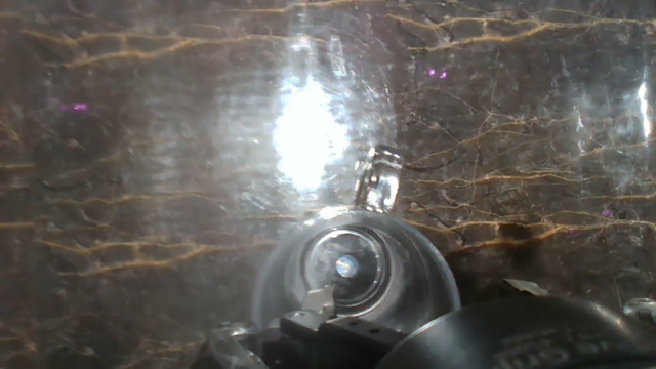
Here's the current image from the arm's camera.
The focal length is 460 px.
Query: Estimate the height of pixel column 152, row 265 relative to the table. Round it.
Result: It's 0 cm up.
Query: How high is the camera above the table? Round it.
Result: The camera is at 33 cm.
